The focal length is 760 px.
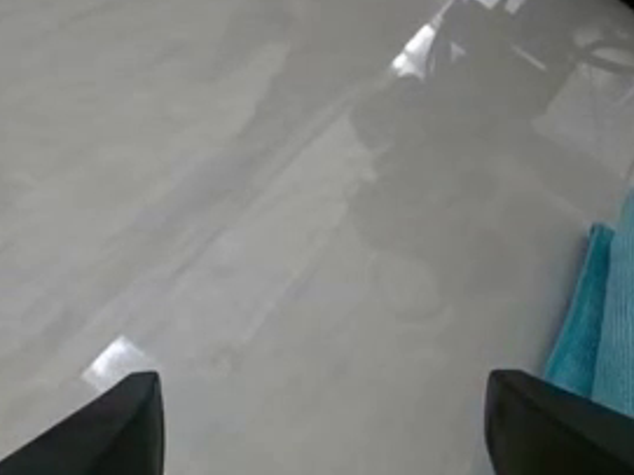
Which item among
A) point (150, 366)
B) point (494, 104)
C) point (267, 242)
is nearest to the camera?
point (150, 366)

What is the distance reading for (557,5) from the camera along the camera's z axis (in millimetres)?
606

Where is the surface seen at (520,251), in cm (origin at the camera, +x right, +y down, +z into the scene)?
(8.8, 0.7, 34.0)

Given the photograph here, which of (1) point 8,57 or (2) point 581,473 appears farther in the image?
(1) point 8,57

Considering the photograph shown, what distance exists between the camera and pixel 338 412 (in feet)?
0.729

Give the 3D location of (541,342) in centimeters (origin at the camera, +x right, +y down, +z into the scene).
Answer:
(8.7, 4.2, 30.4)

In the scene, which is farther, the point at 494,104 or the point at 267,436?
the point at 494,104

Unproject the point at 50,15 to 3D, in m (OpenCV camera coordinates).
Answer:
(-0.096, -0.079, 0.268)

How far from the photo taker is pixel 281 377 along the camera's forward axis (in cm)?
21.9

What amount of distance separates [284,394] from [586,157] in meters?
0.290

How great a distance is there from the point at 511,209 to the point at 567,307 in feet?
0.175

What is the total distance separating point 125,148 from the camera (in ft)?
0.805

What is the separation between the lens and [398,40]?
16.11 inches

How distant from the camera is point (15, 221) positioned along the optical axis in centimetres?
20.2

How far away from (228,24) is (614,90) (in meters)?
0.323

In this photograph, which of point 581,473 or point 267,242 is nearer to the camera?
point 581,473

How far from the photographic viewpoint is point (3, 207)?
0.667 ft

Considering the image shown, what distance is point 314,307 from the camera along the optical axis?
246mm

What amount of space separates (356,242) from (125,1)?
0.132 m

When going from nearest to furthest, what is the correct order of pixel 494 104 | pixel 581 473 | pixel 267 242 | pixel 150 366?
pixel 581 473, pixel 150 366, pixel 267 242, pixel 494 104

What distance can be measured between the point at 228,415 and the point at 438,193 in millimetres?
166

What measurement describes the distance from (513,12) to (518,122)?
0.143 meters

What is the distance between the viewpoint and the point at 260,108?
0.303 metres
